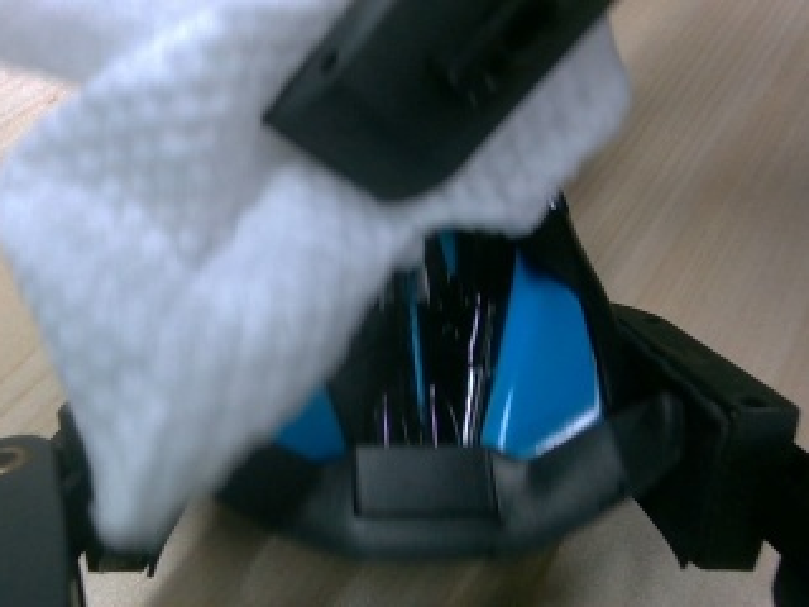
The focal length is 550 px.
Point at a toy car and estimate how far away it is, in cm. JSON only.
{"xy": [532, 367], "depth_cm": 7.8}
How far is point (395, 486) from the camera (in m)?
0.066
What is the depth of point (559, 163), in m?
0.078
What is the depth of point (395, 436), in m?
0.070
